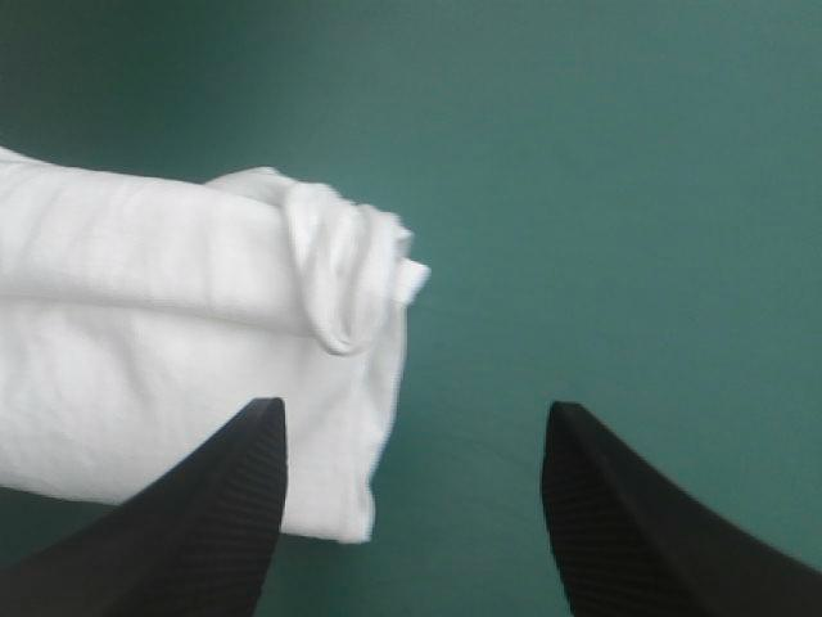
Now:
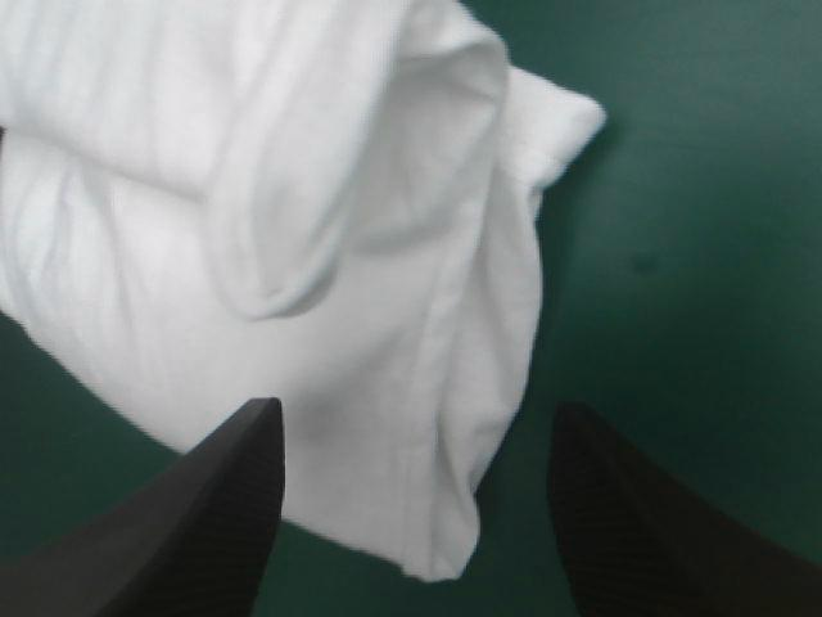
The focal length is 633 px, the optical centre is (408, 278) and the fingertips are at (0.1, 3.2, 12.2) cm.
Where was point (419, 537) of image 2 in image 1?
[351, 513]
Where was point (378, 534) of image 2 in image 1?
[326, 515]
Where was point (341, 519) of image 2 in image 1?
[304, 511]
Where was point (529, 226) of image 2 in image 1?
[401, 325]
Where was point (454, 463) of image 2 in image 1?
[360, 469]
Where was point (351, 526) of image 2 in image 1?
[310, 514]
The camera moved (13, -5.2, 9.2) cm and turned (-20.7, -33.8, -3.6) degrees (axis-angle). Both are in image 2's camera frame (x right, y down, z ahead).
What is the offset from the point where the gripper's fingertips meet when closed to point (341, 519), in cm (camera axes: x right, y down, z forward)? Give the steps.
In image 1: (304, 511)
Lens distortion: small
Without the rotation = (304, 511) rotated by (20.7, 33.8, 3.6) degrees = (687, 280)
Disparity in x = 687 − 341 = 346 px
Pixels from centre = 687 − 408 = 279 px
Depth = (focal length × move right − pixels from centre × move ahead) / disparity = (633 × 13 − 279 × 9.2) / 346 = (8229 − 2566.8) / 346 = 5662.2 / 346 = 16.4 cm
Right of the camera = (x − centre x) × depth / focal length = (341 − 408) × 16.4 / 633 = -1.7 cm
Down from the camera = (y − centre y) × depth / focal length = (519 − 278) × 16.4 / 633 = 6.2 cm
From the fingertips = (right, down, depth) − fingertips = (-1.7, 6.2, 16.4) − (0.1, 3.2, 12.2) = (-1.8, 3.0, 4.2) cm
Between the fingers? no
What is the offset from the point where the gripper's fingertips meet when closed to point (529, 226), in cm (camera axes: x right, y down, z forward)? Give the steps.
In image 1: (401, 325)
Lens distortion: small
Without the rotation = (401, 325) rotated by (20.7, 33.8, 3.6) degrees = (841, 83)
Disparity in x = 841 − 529 = 312 px
Pixels from centre = 841 − 408 = 433 px
Depth = (focal length × move right − pixels from centre × move ahead) / disparity = (633 × 13 − 433 × 9.2) / 312 = (8229 − 3983.6) / 312 = 4245.4 / 312 = 13.6 cm
Right of the camera = (x − centre x) × depth / focal length = (529 − 408) × 13.6 / 633 = 2.6 cm
Down from the camera = (y − centre y) × depth / focal length = (226 − 278) × 13.6 / 633 = -1.1 cm
From the fingertips = (right, down, depth) − fingertips = (2.6, -1.1, 13.6) − (0.1, 3.2, 12.2) = (2.5, -4.3, 1.4) cm
Between the fingers? no
